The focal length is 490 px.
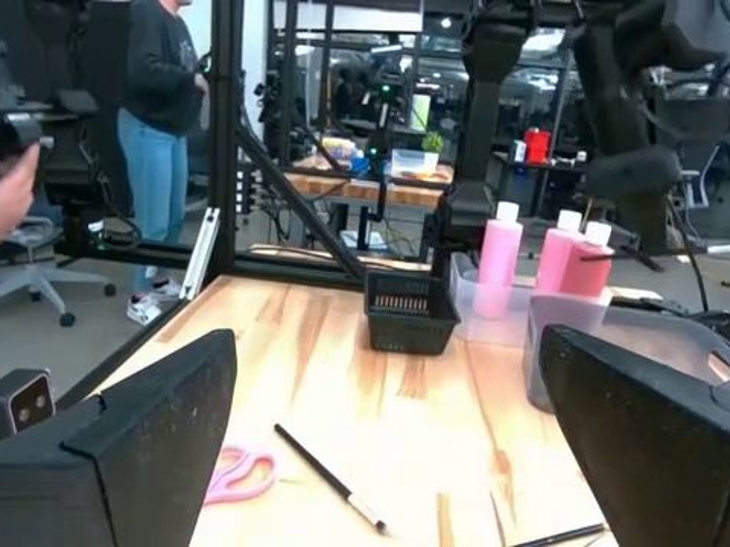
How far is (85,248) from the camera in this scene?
2.632 feet

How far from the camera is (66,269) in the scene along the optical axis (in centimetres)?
286.0

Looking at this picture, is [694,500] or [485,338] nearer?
[694,500]

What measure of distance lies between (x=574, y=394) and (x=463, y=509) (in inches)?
12.26

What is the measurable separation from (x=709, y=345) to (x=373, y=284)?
1.324 feet

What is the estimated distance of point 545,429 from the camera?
483mm

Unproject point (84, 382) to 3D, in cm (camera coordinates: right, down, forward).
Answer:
(-27.5, 10.7, 47.7)

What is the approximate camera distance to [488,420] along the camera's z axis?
48.6 cm

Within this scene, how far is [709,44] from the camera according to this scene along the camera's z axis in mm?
347

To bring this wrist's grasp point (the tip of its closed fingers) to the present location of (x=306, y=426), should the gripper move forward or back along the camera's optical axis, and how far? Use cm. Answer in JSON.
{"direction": "forward", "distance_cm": 33.9}

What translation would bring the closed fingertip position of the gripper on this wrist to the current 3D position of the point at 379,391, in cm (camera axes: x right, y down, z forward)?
(0.7, 10.4, 40.7)

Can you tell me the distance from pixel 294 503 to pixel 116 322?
2416 millimetres

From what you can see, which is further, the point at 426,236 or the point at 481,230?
the point at 426,236

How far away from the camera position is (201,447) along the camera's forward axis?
0.287ft

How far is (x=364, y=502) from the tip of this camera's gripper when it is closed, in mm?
299

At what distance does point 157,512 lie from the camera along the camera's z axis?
0.073m

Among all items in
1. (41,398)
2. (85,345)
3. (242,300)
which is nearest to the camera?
(41,398)

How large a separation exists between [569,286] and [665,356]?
134 mm

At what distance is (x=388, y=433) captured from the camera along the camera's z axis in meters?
0.451

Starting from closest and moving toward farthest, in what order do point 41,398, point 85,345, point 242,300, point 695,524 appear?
point 695,524 → point 41,398 → point 242,300 → point 85,345

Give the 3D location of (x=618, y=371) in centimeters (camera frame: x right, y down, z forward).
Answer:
(4.5, 1.7, 8.7)

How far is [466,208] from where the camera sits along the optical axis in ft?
2.325

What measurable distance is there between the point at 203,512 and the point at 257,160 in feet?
1.683

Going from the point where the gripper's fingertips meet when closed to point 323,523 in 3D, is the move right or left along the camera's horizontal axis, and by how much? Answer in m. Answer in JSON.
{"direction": "left", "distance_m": 0.038}

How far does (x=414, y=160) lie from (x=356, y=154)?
24.6 centimetres

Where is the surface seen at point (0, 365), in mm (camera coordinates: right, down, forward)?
(-1495, 378, 1982)
